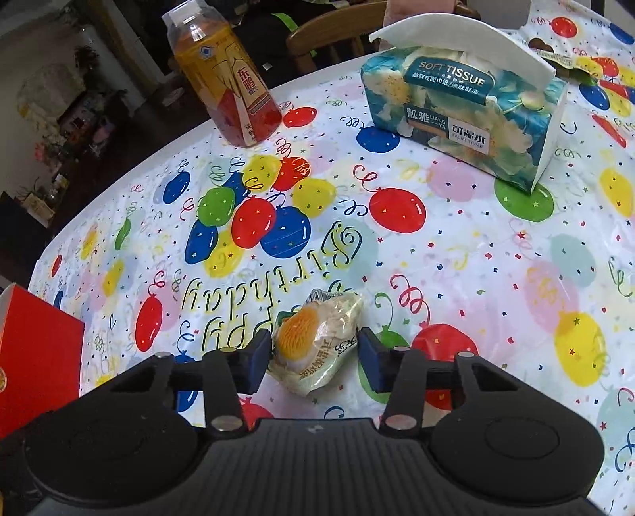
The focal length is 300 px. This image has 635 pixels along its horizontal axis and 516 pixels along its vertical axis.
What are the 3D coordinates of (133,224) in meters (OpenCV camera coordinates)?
(-0.229, -0.052, 0.325)

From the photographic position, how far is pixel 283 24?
1.191 m

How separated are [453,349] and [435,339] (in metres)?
0.012

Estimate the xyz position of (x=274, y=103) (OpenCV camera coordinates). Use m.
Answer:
(-0.044, -0.182, 0.299)

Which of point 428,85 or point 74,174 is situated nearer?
point 428,85

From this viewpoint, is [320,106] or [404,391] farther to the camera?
[320,106]

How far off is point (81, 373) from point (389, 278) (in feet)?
1.084

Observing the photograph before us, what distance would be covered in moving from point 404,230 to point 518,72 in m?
0.142

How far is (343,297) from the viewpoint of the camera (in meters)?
0.145

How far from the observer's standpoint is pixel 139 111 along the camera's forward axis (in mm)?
3255

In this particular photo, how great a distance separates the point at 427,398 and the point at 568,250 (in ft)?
0.451

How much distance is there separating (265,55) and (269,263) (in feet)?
5.226

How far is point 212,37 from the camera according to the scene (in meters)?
0.205

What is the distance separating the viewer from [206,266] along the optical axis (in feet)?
0.790

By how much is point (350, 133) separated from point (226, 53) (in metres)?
0.147

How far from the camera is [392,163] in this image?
0.752 feet

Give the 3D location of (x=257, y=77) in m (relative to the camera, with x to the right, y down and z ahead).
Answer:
(-0.059, -0.197, 0.263)

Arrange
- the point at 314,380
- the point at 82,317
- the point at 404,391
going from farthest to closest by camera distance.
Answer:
1. the point at 82,317
2. the point at 314,380
3. the point at 404,391

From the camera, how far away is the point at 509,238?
0.165 m

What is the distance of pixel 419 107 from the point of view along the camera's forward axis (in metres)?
0.194

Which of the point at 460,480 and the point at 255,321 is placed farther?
the point at 255,321

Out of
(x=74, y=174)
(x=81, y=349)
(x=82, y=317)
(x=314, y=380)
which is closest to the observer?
(x=314, y=380)

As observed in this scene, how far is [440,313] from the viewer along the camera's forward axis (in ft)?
0.523
